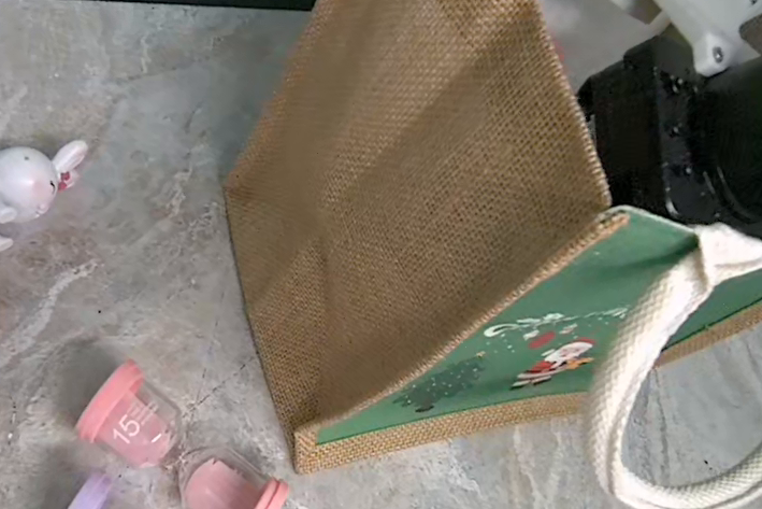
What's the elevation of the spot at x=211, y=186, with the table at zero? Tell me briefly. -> Its height is 0 mm.
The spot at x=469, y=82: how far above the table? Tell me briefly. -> Its height is 209 mm.
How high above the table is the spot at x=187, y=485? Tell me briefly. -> Its height is 19 mm.
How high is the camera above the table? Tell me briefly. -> It's 367 mm up.
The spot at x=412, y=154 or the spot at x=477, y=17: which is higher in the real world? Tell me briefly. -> It's the spot at x=477, y=17.
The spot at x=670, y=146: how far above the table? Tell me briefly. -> It's 224 mm up.
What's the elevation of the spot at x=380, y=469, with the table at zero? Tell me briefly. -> Its height is 0 mm.
